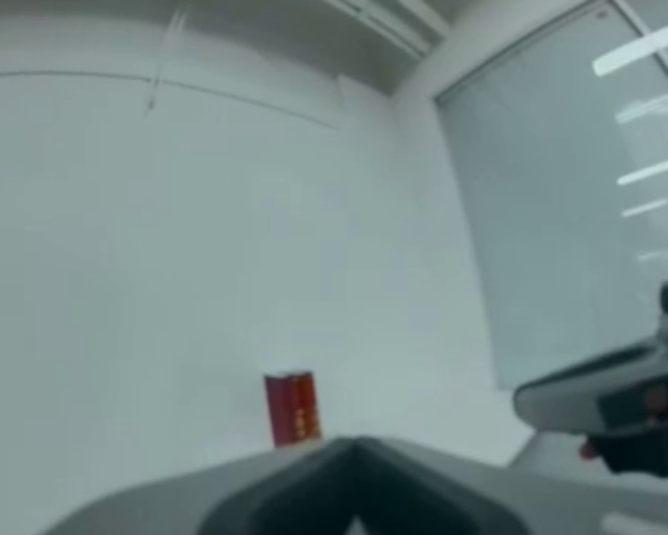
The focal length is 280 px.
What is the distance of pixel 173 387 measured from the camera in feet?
2.251

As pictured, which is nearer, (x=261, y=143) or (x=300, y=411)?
(x=300, y=411)

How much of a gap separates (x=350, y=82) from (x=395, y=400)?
69.74 inches

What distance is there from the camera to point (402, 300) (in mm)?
1279

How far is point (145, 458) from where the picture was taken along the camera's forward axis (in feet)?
1.899

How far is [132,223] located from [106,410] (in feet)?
1.750

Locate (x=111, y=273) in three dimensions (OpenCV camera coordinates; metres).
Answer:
(-0.625, 0.001, 0.682)

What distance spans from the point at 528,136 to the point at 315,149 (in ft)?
3.179

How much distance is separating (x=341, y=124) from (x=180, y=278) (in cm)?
109.2

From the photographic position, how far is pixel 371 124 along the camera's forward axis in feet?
5.034

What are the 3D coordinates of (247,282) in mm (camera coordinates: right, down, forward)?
(-287, 46, 905)

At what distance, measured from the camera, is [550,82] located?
3.142 feet

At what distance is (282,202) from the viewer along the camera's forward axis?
106.7cm

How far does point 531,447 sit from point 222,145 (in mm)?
1854

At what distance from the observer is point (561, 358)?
2.921 ft

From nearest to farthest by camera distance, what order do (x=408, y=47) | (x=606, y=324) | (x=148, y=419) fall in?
(x=148, y=419), (x=606, y=324), (x=408, y=47)

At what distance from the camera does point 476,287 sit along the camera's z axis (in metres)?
1.228

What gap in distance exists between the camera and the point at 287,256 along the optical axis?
1016mm

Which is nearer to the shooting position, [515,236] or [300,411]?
[300,411]

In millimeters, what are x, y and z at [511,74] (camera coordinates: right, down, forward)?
(850, -979, 1109)

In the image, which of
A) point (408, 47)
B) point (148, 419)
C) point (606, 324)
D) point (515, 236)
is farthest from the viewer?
point (408, 47)

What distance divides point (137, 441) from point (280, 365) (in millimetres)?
484

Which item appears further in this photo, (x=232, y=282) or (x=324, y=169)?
(x=324, y=169)
